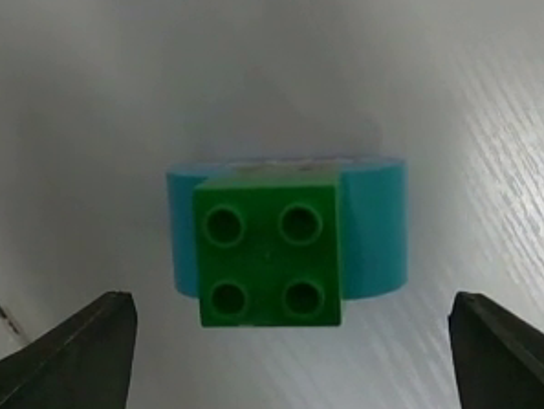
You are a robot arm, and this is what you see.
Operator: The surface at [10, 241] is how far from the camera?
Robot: Approximately 22.5 cm.
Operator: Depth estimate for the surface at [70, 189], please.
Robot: Approximately 21.9 cm.
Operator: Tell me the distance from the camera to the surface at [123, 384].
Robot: Approximately 14.4 cm.
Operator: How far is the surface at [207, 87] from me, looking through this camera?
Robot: Approximately 20.7 cm.
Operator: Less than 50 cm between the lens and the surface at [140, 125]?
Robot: Yep.
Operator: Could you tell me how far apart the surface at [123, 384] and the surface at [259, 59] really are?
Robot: Approximately 10.0 cm.
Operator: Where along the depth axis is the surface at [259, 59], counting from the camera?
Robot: Approximately 20.4 cm.
